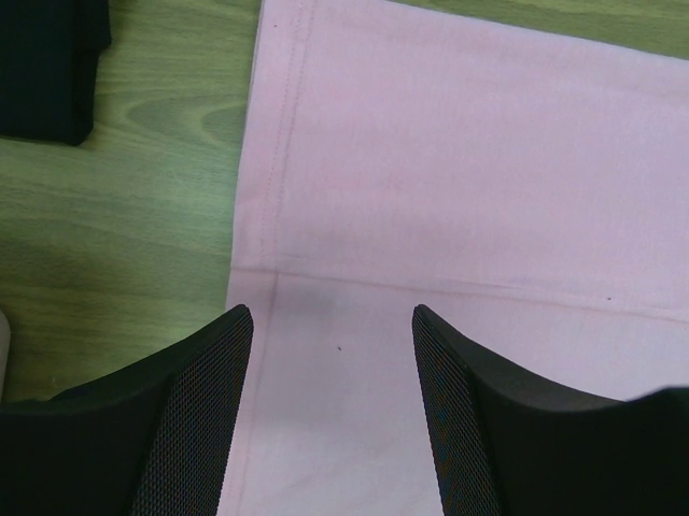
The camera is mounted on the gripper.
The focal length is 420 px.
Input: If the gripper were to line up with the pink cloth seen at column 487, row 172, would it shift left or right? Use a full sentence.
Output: Relative to the gripper, the pink cloth seen at column 487, row 172 is on the right.
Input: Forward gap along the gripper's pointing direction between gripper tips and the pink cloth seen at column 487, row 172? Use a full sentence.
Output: Ignoring sideways offset, the pink cloth seen at column 487, row 172 is ahead of the fingertips along the gripper's pointing direction by 92 millimetres.
